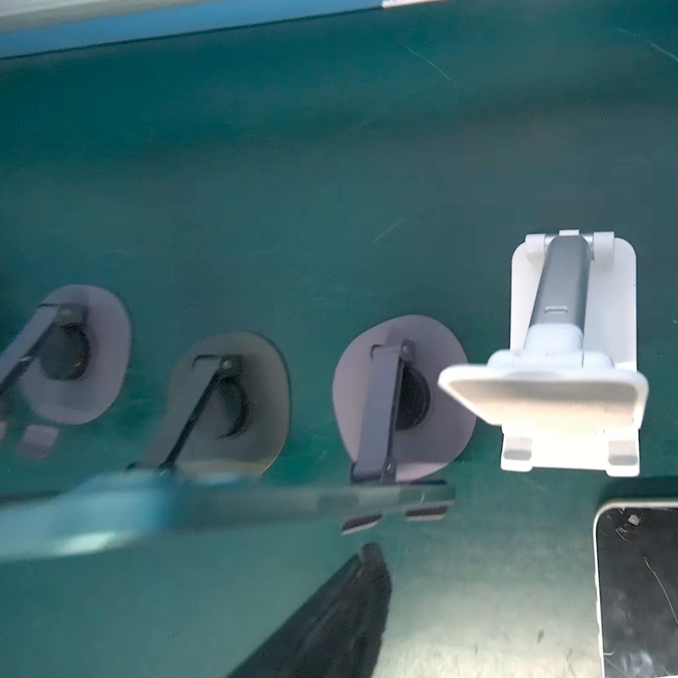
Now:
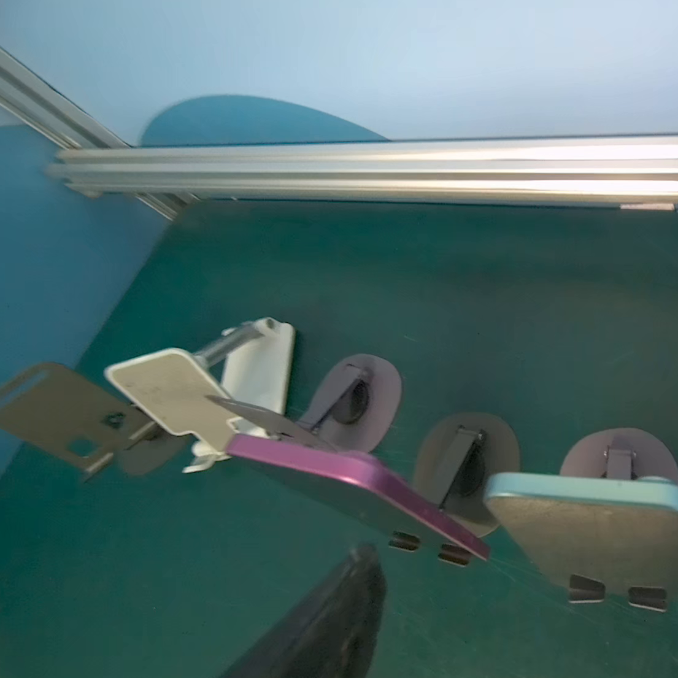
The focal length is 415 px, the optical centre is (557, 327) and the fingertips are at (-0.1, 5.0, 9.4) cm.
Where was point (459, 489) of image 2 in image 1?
[213, 432]
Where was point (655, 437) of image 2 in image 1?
[438, 321]
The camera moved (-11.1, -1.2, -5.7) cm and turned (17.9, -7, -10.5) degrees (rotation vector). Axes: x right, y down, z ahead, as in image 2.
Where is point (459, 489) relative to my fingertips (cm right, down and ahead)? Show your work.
In image 1: (213, 432)
Lens distortion: small
Corrected for the turn = (213, 432) rotated by (-17.9, 7, 10.5) degrees = (236, 503)
Disparity in x = 236 − 459 = -223 px
Pixels from centre = 236 − 557 = -321 px
Depth = (focal length × move right − pixels from centre × move ahead) / disparity = (415 × (-11.1) − (-321) × (-5.7)) / (-223) = (-4606.5 − 1829.7) / (-223) = -6436.2 / (-223) = 28.9 cm
Right of the camera ≈ -6.9 cm
Down from the camera ≈ 10.6 cm
From the fingertips = (right, down, depth) − fingertips = (-6.9, 10.6, 28.9) − (-0.1, 5.0, 9.4) = (-6.8, 5.6, 19.5) cm
Would closing now pinch that exact spot? no
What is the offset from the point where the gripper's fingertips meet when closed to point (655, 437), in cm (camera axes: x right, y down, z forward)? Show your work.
In image 1: (438, 321)
Lens distortion: small
Corrected for the turn = (438, 321) rotated by (-17.9, 7, 10.5) degrees = (479, 434)
Disparity in x = 479 − 655 = -176 px
Pixels from centre = 479 − 557 = -78 px
Depth = (focal length × move right − pixels from centre × move ahead) / disparity = (415 × (-11.1) − (-78) × (-5.7)) / (-176) = (-4606.5 − 444.6) / (-176) = -5051.1 / (-176) = 28.7 cm
Right of the camera ≈ 6.8 cm
Down from the camera ≈ 7.2 cm
From the fingertips = (right, down, depth) − fingertips = (6.8, 7.2, 28.7) − (-0.1, 5.0, 9.4) = (6.9, 2.2, 19.3) cm
Would closing now pinch that exact spot? no
